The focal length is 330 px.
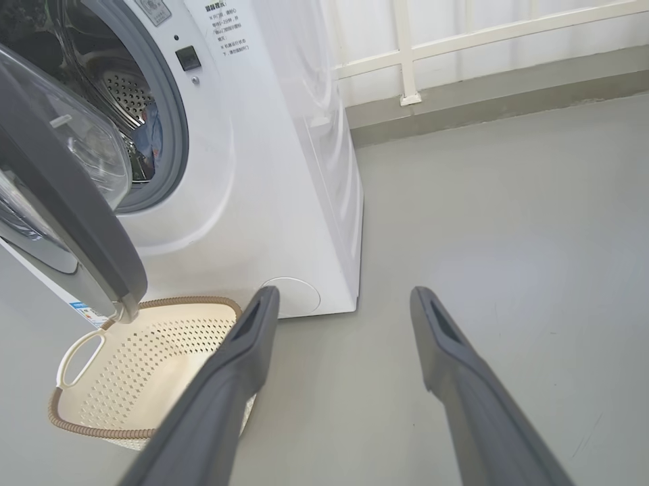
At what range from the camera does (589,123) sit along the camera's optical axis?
89.5 cm

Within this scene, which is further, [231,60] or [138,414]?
[138,414]

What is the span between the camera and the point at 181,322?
0.594m

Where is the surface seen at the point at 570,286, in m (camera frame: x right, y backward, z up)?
(0.394, -0.516, -0.070)

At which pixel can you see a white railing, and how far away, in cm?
(510,28), 97.6 cm

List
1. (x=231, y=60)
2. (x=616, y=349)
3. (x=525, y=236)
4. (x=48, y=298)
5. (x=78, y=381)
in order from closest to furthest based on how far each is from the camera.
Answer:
1. (x=231, y=60)
2. (x=616, y=349)
3. (x=78, y=381)
4. (x=525, y=236)
5. (x=48, y=298)

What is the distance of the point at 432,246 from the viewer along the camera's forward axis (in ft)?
2.249

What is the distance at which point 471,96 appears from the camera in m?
1.069

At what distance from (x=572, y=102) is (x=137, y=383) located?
1.362 metres

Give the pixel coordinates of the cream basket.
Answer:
(151, 365)

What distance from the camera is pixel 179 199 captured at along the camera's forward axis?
0.489m

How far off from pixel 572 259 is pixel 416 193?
0.392 m

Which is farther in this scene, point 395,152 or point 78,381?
point 395,152

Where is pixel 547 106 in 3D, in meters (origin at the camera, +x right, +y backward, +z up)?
(0.699, -1.009, 0.430)

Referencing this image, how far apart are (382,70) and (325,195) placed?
33.92 inches

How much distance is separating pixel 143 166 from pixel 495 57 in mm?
1143

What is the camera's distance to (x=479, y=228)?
688mm

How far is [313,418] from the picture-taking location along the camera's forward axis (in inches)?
18.56

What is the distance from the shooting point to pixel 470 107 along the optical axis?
1.044 m
